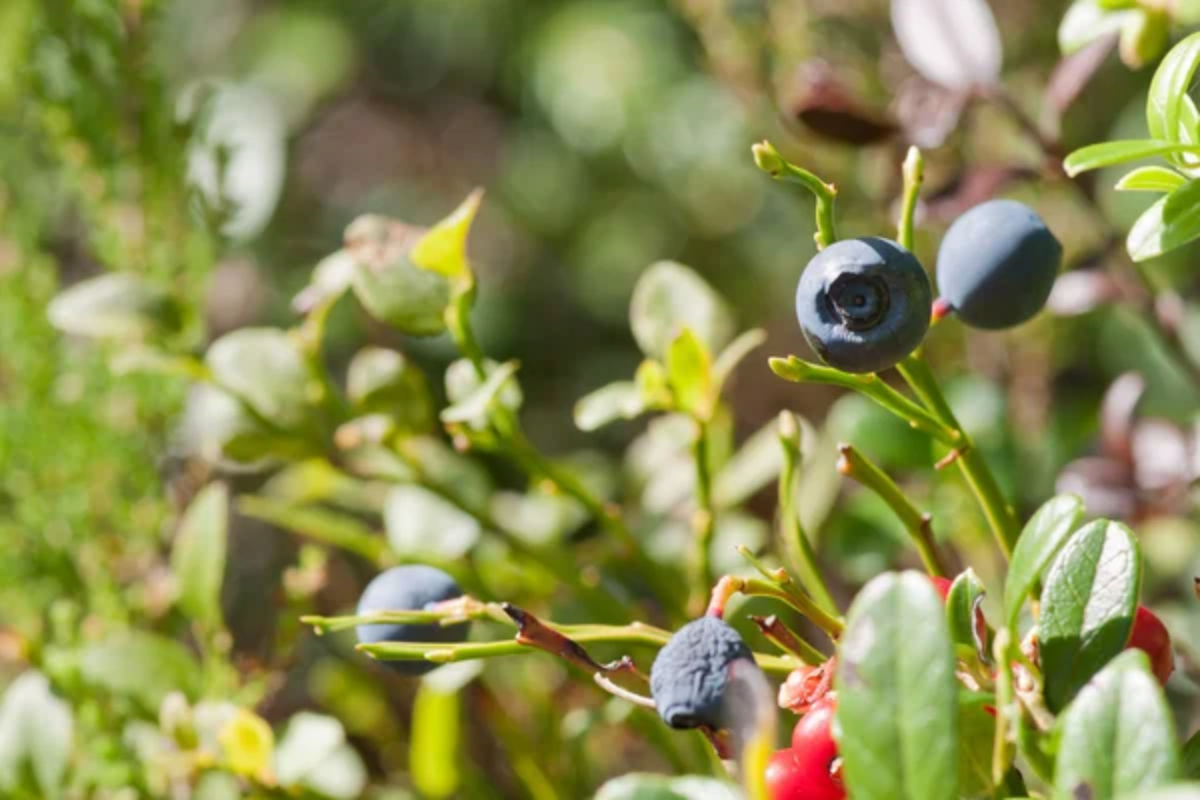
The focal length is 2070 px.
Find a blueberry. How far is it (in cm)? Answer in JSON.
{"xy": [865, 305], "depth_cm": 11.8}
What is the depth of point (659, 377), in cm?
15.5
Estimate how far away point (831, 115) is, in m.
0.179
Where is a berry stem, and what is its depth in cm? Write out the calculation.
Pixel: (793, 519)
Edges: (781, 415), (827, 611)
Size in the image = sqrt((827 - 781)^2 + (611 - 415)^2) = 201 px
Actual size: about 1.3 cm
Distance = focal length * actual size / size in the image = 2070 * 1.3 / 201 = 13.4 cm
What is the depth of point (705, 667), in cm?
11.5
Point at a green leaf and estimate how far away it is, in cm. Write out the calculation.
Pixel: (1087, 607)
Edges: (1055, 711), (1115, 523)
Size in the image = sqrt((1115 - 1055)^2 + (711 - 523)^2) = 197 px
Actual size: about 1.1 cm
Distance = focal length * actual size / size in the image = 2070 * 1.1 / 197 = 11.6 cm
